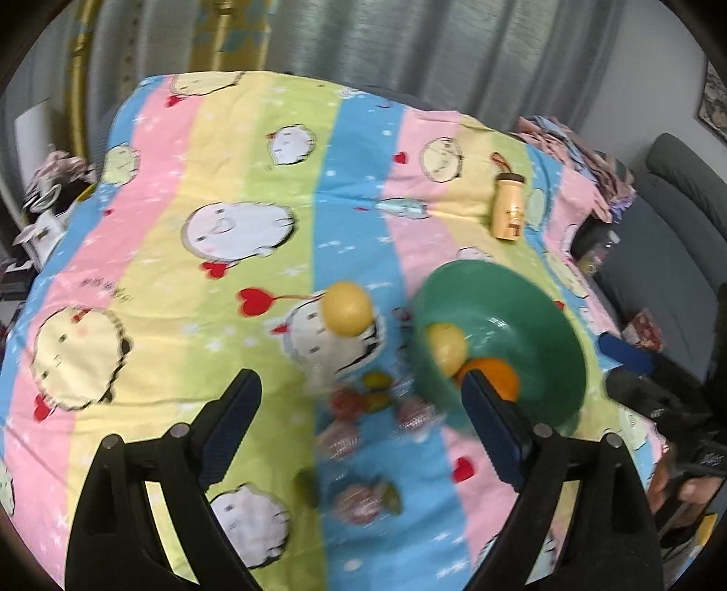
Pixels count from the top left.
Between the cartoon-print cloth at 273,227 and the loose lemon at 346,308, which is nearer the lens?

The loose lemon

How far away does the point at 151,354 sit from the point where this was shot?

0.209 meters

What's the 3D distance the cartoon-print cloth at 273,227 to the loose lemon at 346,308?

0.194 meters

